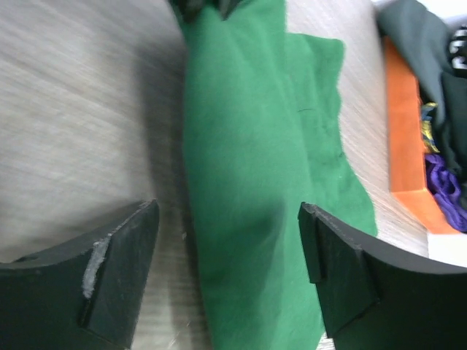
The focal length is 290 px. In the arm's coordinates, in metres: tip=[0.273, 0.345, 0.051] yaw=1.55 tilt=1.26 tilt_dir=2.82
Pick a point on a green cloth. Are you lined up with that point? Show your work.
Green cloth: at (263, 151)
Going straight down, the gripper lands at: (229, 209)
Gap right in the picture ≈ 0.014 m
Gap up in the picture ≈ 0.032 m
Picture right, in the arm's axes = (cos(yaw), sin(yaw)) = (cos(1.55), sin(1.55)) = (0.021, 1.000)
Picture up, in the arm's axes = (-sin(yaw), cos(yaw)) = (-1.000, 0.021)
Move = gap right × picture right + gap up × picture up = 0.014 × (0.021, 1.000) + 0.032 × (-1.000, 0.021) = (-0.032, 0.015) m
Target = tip + move = (0.273, 0.345) + (-0.032, 0.015) = (0.241, 0.360) m
Length of the move = √((-0.032)² + 0.015²) = 0.035 m
Lined up (within 0.02 m)? 0.035 ≥ 0.02, so no
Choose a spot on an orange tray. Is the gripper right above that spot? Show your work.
Orange tray: at (407, 173)
Going straight down, the gripper lands at: (229, 209)
Gap right in the picture ≈ 0.387 m
Gap up in the picture ≈ 0.098 m
Picture right, in the arm's axes = (cos(yaw), sin(yaw)) = (cos(1.55), sin(1.55)) = (0.021, 1.000)
Picture up, in the arm's axes = (-sin(yaw), cos(yaw)) = (-1.000, 0.021)
Move = gap right × picture right + gap up × picture up = 0.387 × (0.021, 1.000) + 0.098 × (-1.000, 0.021) = (-0.090, 0.389) m
Target = tip + move = (0.273, 0.345) + (-0.090, 0.389) = (0.183, 0.734) m
Length of the move = √((-0.090)² + 0.389²) = 0.399 m
Lined up (within 0.02 m)? 0.399 ≥ 0.02, so no
